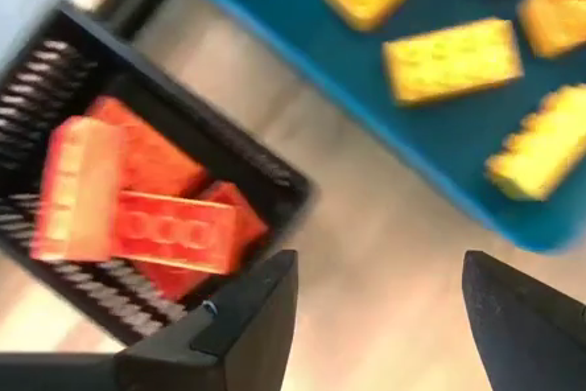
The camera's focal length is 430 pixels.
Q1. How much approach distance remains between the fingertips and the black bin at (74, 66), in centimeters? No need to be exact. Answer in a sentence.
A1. The fingertips would draw even with the black bin at (74, 66) after a forward move of 14 centimeters.

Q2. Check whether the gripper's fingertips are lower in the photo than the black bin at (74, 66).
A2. Yes.

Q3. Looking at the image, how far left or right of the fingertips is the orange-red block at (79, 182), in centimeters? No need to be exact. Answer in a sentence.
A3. The TCP must translate sideways to align with the orange-red block at (79, 182), by 13 centimeters to the left.

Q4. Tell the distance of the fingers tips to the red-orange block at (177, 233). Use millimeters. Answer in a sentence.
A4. Right now, the red-orange block at (177, 233) is 131 millimeters from the gripper tips.

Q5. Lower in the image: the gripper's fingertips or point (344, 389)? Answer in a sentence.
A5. Point (344, 389) is lower in the image.

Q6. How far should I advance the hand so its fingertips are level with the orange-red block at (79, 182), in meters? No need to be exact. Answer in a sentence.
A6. Only counting the approach direction, the orange-red block at (79, 182) is forward of the fingertip plane by 0.08 meters.

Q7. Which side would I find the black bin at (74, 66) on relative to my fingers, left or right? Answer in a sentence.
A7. In this image, the black bin at (74, 66) sits on the gripper's left.

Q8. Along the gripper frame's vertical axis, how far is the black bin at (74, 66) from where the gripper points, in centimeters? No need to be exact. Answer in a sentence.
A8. The gripper's vertical error to the black bin at (74, 66), expressed in its own frame, is 4 centimeters up.

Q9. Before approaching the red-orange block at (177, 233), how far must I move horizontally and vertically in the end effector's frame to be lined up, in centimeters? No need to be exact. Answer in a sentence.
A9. The in-plane displacement from the gripper axis to the red-orange block at (177, 233) amounts to 9 centimeters to the left and 3 centimeters down.

